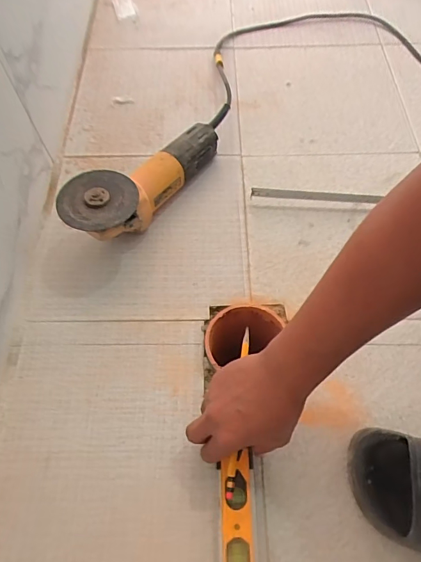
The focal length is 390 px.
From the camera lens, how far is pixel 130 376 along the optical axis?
48.5 centimetres

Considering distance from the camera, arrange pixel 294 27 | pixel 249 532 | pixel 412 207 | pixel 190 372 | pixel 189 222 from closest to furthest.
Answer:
pixel 412 207 < pixel 249 532 < pixel 190 372 < pixel 189 222 < pixel 294 27

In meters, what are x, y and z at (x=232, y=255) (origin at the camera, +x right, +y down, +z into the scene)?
(0.032, -0.038, 0.569)

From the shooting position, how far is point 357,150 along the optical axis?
0.665 meters

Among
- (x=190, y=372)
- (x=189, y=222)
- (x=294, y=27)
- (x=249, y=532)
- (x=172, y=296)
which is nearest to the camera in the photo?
(x=249, y=532)

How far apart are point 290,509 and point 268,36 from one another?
0.854 m

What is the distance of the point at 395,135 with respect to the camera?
2.236ft

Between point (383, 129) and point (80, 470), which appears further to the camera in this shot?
point (383, 129)

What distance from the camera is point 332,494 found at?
42.4cm

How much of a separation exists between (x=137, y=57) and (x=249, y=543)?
868 mm

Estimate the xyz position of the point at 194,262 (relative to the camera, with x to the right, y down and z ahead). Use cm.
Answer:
(-2.3, -2.7, 56.7)

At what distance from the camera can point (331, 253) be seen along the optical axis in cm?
56.1

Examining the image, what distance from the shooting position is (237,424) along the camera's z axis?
1.182ft

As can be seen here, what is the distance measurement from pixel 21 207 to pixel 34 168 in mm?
82

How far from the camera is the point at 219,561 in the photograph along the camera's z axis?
39.7cm

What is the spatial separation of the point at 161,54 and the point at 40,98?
317 mm

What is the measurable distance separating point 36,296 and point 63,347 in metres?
0.088

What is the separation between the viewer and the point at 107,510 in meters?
0.415

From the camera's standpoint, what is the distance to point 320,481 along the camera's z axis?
43.1cm

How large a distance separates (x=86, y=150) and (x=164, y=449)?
1.658 ft

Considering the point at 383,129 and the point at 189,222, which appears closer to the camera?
the point at 189,222

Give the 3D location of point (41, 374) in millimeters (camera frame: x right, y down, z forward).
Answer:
(-210, 117, 490)

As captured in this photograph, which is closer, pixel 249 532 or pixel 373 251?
pixel 373 251
